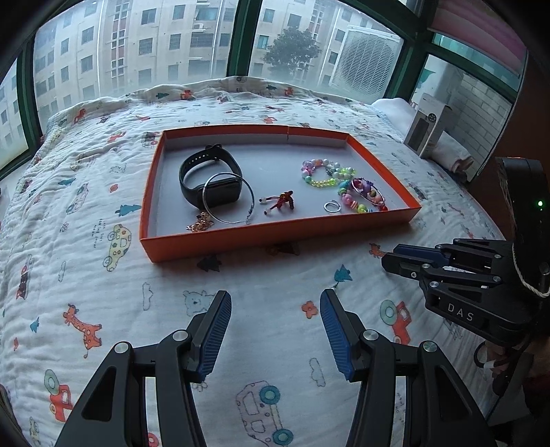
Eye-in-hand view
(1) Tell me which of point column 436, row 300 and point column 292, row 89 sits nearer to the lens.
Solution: Point column 436, row 300
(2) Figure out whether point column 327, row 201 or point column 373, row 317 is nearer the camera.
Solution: Point column 373, row 317
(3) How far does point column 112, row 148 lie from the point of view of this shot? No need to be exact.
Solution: ~240 mm
